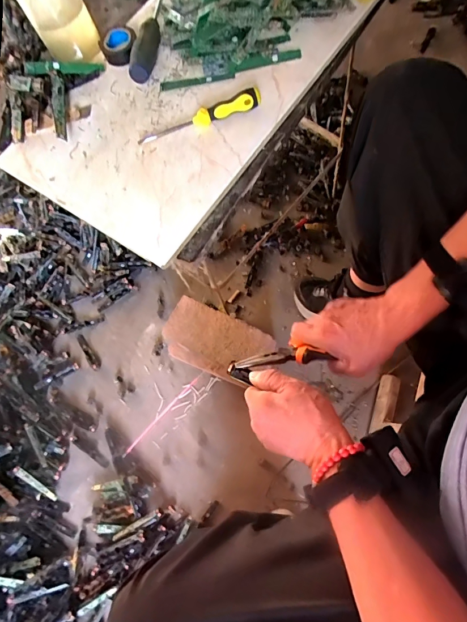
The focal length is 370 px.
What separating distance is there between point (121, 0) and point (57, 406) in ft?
2.43

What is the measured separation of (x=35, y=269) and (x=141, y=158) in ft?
1.92

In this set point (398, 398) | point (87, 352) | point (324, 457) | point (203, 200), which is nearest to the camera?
point (324, 457)

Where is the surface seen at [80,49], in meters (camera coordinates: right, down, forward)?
(-0.205, -0.349, 0.549)

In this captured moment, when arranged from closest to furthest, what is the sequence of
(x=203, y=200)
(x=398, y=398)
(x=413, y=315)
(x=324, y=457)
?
1. (x=324, y=457)
2. (x=413, y=315)
3. (x=203, y=200)
4. (x=398, y=398)

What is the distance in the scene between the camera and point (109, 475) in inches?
30.03

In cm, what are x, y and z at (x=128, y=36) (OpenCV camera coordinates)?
(-13.6, -36.0, 53.7)

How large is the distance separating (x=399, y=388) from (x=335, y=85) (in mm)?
758

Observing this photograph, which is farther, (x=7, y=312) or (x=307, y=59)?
(x=7, y=312)

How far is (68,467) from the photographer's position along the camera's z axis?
78.1 cm

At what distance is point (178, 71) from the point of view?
523 millimetres

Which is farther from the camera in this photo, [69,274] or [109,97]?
[69,274]

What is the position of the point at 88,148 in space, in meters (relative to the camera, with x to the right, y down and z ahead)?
(-0.182, -0.202, 0.503)

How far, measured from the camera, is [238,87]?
492 mm

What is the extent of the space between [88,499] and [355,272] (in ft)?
2.26

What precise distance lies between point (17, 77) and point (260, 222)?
54.7 centimetres

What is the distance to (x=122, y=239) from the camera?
0.45m

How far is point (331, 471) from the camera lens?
0.985ft

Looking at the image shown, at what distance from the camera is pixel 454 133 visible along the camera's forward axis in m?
0.38

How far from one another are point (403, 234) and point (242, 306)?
0.50m

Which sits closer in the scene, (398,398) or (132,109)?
(132,109)

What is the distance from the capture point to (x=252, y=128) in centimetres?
47.8

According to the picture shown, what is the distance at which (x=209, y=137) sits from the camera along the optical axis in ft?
1.57
